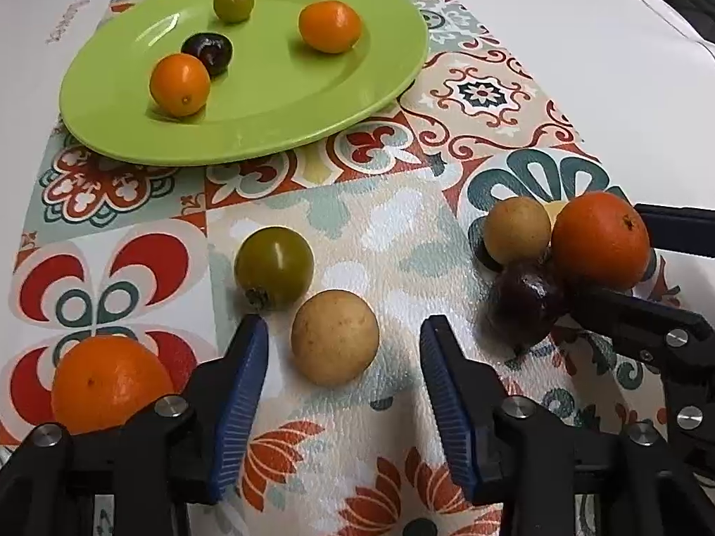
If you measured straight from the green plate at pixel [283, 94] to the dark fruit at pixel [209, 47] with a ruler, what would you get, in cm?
5
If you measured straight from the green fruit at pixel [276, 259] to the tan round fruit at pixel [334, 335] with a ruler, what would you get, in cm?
3
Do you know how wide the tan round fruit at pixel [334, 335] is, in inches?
1
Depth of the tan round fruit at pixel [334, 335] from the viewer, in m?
0.12
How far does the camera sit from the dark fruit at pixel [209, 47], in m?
0.21
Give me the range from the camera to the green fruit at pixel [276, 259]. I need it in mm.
133
